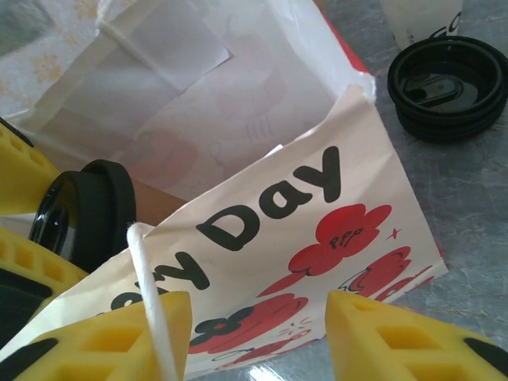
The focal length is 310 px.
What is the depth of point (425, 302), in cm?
26.1
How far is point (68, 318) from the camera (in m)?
0.10
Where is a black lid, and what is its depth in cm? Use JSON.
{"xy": [447, 81], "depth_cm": 27.3}
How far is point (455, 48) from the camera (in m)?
0.27
